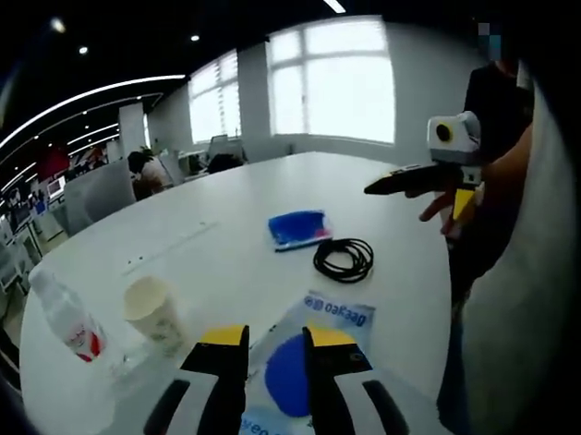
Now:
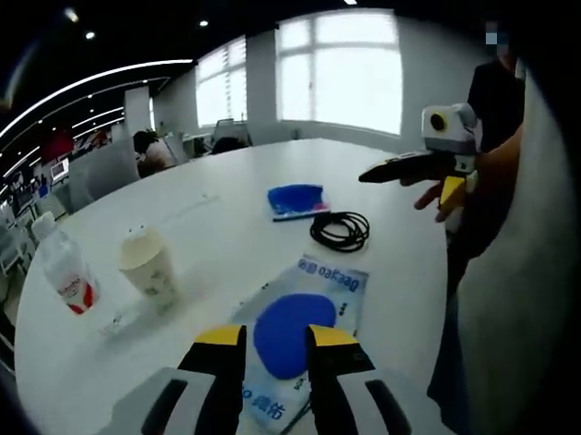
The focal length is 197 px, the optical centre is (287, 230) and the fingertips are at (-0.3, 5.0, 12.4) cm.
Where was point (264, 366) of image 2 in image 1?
[277, 406]
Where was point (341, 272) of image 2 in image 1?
[348, 308]
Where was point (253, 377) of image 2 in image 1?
[268, 417]
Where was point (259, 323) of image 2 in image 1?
[269, 366]
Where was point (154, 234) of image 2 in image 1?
[157, 284]
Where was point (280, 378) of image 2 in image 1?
[292, 415]
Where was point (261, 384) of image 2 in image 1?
[276, 424]
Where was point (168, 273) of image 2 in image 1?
[173, 320]
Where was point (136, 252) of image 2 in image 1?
[140, 303]
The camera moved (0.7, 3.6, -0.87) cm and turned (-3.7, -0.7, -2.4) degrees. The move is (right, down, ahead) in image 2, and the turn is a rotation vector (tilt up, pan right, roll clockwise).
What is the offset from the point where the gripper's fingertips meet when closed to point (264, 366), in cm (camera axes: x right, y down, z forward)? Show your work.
Same point in image 1: (277, 406)
Lens distortion: too large to triangulate
Depth by eye ≈ 16.0 cm
Right of the camera ≈ -2.2 cm
Down from the camera ≈ 13.4 cm
Offset = (right, down, depth) − fingertips = (-2.2, 13.4, 16.0) − (-0.3, 5.0, 12.4) = (-1.9, 8.4, 3.6) cm
Between the fingers? no
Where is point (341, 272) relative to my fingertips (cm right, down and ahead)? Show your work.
Same point in image 1: (348, 308)
Lens distortion: too large to triangulate
Depth by eye ≈ 26.4 cm
Right of the camera ≈ 7.6 cm
Down from the camera ≈ 5.9 cm
Offset = (right, down, depth) − fingertips = (7.6, 5.9, 26.4) − (-0.3, 5.0, 12.4) = (7.9, 0.9, 14.0) cm
Between the fingers? no
